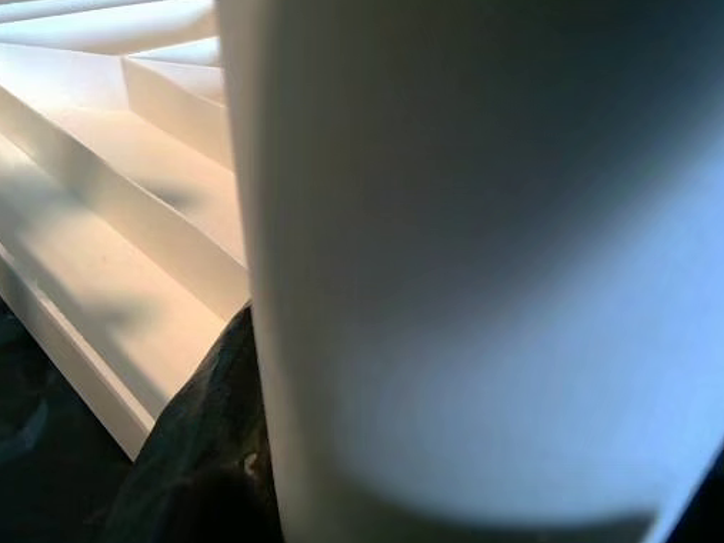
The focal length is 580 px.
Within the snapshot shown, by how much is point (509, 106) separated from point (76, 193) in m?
0.201

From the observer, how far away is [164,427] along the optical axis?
6.5 cm

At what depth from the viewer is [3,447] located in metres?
0.140

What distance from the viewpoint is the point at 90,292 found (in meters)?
0.165

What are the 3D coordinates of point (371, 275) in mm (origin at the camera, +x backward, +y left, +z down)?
(-53, -1, 0)

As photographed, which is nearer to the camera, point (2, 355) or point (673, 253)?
point (673, 253)

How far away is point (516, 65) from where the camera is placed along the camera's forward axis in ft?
0.142

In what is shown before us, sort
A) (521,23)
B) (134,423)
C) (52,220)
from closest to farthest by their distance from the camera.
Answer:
1. (521,23)
2. (134,423)
3. (52,220)

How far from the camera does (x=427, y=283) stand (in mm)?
52

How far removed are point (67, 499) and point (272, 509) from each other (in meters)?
0.089

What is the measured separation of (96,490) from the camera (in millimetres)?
133

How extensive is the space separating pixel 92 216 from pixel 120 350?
7.3 centimetres

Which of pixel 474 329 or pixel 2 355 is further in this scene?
pixel 2 355

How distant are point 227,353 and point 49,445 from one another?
0.315 ft

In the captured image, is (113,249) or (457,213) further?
(113,249)

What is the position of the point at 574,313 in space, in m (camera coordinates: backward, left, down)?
(-0.051, -0.019, 0.004)

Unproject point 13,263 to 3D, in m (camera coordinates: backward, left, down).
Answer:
(-0.173, 0.102, -0.003)

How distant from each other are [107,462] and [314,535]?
0.094 meters

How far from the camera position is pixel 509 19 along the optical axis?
42 millimetres

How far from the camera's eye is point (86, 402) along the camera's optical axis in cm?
14.9

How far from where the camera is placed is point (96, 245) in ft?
0.604

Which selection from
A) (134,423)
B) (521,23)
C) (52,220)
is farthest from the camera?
(52,220)
